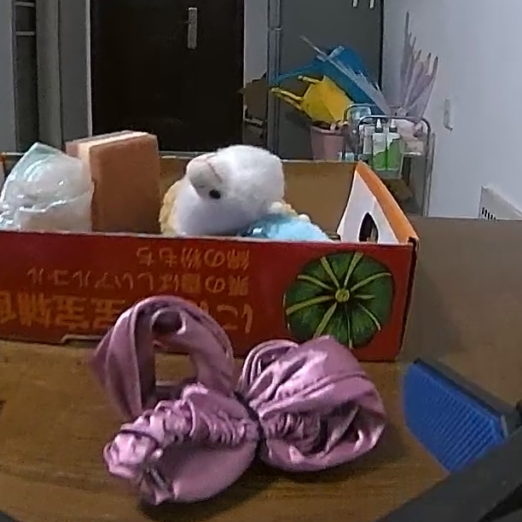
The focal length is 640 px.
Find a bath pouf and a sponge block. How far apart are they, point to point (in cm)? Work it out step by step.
Bath pouf: pixel (45, 191), depth: about 39.0 cm
Sponge block: pixel (126, 178), depth: about 46.3 cm
Difference in the image plane: about 4.4 cm
Depth difference = 46.3 - 39.0 = 7.3 cm
Total distance = sqrt(difference in the image plane^2 + depth difference^2) = sqrt(4.4^2 + 7.3^2) = 8.5 cm
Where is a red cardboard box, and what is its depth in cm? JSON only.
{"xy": [113, 289], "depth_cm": 34.8}
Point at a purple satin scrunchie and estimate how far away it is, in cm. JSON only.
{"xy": [241, 417], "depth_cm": 24.9}
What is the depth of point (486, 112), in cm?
150.1
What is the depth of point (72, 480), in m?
0.246
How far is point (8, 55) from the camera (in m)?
3.480
